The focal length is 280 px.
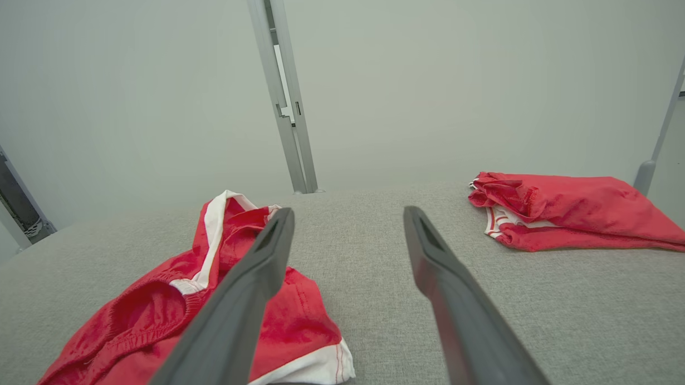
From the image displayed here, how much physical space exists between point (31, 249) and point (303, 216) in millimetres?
538

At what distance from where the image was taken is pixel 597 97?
673 millimetres

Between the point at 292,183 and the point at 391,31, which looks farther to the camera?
the point at 292,183

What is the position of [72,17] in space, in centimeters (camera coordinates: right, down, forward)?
(-71.3, -46.4, 67.5)

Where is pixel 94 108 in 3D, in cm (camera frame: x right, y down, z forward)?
(-73.5, -25.1, 78.2)

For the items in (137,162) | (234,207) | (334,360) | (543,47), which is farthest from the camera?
(137,162)

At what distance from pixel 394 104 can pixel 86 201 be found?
1090mm

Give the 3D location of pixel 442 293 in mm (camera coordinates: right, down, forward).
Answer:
(27, 27, 74)

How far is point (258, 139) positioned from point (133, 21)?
1.398 feet

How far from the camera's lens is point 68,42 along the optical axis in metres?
0.703

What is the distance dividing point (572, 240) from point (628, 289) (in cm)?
6.5

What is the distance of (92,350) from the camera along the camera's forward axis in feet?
0.754

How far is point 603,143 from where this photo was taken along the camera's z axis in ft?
2.363

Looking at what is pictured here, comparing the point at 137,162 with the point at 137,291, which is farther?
the point at 137,162

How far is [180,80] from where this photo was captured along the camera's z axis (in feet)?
2.409

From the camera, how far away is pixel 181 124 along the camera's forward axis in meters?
0.788

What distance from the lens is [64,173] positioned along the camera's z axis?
0.885 metres

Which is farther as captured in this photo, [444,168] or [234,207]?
[444,168]

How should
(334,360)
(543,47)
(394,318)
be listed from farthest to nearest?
(543,47) > (394,318) > (334,360)

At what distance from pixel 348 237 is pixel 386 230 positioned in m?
0.052

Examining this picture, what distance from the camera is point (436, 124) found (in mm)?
734

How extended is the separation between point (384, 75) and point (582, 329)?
0.630 m

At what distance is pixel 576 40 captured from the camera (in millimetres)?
624
